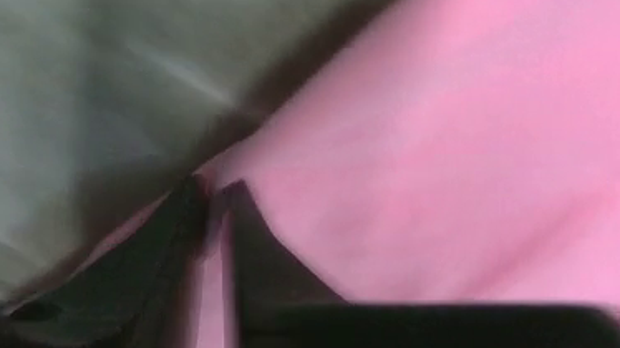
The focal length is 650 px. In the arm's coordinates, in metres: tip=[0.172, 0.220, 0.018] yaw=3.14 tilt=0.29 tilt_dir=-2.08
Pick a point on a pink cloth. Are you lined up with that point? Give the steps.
Pink cloth: pixel (532, 135)
Spot straight below the gripper: (207, 164)
Gap right in the image ~ 0.080 m
Gap up in the image ~ 0.003 m
Image right, in the arm's axes = (cos(yaw), sin(yaw)) = (cos(3.14), sin(3.14)) = (-1.000, 0.002)
Image up, in the arm's axes = (-sin(yaw), cos(yaw)) = (-0.002, -1.000)
Move = gap right * image right + gap up * image up = 0.080 * (-1.000, 0.002) + 0.003 * (-0.002, -1.000) = (-0.080, -0.003) m
Goal = tip + move = (0.172, 0.220) + (-0.080, -0.003) = (0.092, 0.217) m
Length of the move = sqrt((-0.080)**2 + (-0.003)**2) = 0.080 m
Lined up (within 0.02 m)? 0.080 >= 0.02, so no
